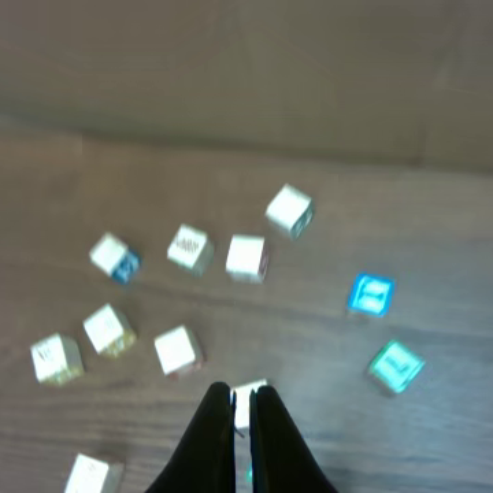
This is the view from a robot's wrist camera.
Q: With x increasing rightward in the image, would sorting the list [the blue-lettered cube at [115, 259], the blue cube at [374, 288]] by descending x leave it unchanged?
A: no
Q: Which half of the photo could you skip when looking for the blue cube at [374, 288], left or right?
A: left
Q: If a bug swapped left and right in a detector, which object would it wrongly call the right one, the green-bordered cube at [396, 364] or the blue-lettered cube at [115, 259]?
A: the blue-lettered cube
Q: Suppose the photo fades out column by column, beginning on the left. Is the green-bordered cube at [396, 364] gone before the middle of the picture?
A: no
